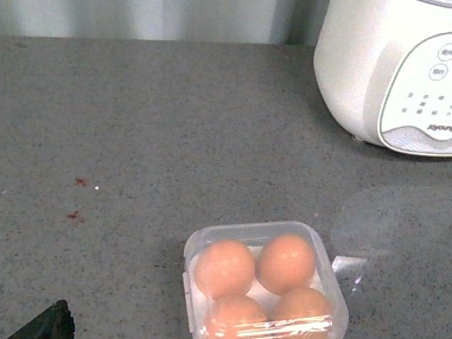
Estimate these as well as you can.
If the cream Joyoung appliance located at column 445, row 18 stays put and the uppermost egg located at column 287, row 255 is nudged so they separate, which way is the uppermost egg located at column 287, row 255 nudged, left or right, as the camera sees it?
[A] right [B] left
B
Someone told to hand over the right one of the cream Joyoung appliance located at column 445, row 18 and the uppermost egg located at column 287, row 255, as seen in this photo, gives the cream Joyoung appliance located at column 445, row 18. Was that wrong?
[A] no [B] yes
A
